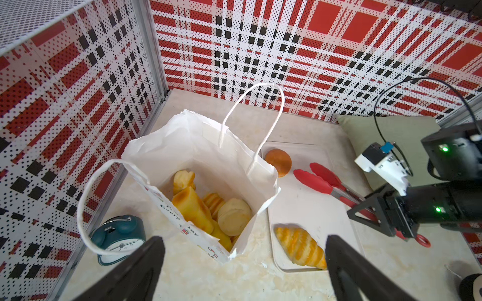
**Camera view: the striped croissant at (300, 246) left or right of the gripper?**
Right

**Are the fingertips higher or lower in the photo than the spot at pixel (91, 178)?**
Lower

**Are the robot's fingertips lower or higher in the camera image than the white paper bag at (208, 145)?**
Lower

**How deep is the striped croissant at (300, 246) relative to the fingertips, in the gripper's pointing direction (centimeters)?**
Roughly 20.8 centimeters

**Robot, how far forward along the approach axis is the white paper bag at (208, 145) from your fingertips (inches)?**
Roughly 9.7 inches

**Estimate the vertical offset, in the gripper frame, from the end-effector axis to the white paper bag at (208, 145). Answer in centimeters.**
6.2 centimeters down

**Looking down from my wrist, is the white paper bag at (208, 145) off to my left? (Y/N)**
Y

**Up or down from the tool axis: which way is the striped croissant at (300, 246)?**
Down

